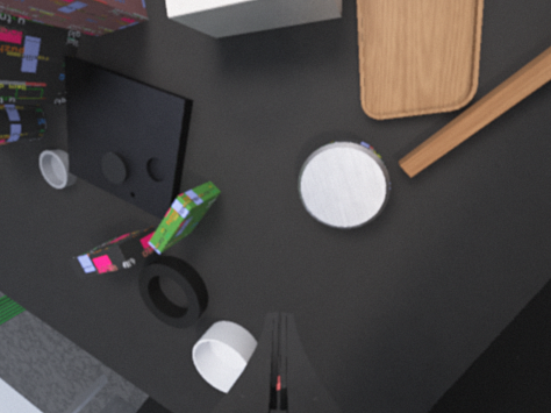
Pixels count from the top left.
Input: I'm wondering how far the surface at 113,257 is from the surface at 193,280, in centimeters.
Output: 11.1
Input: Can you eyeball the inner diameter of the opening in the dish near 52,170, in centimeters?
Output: 5.2
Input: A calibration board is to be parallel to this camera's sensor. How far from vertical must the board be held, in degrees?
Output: 61
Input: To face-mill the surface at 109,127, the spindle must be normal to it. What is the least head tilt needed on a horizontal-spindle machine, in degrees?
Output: 90
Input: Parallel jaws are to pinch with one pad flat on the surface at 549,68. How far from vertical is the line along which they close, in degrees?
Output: 0
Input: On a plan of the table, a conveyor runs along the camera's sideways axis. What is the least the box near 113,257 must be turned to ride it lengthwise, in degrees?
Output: 23
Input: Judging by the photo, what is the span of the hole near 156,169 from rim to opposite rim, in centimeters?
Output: 3.3
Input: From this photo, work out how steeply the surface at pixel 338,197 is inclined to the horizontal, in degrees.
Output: 0
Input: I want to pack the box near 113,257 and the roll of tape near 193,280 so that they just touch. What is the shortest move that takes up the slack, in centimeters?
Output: 1.8
